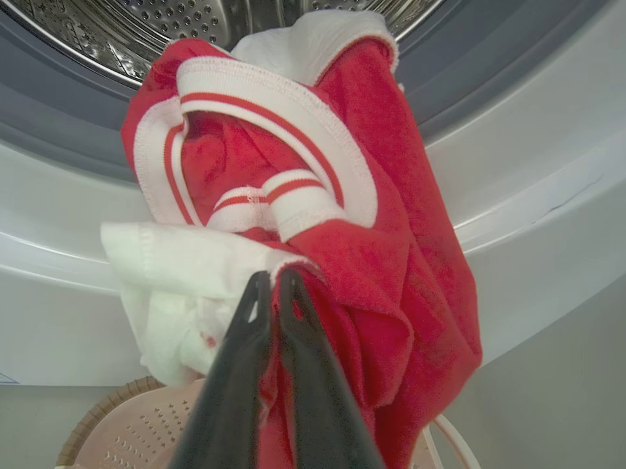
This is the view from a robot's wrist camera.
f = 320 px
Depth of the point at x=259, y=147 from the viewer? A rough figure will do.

13 centimetres

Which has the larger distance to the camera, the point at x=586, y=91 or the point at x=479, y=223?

the point at x=479, y=223

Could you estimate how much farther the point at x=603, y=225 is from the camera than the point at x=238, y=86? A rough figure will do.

7 centimetres

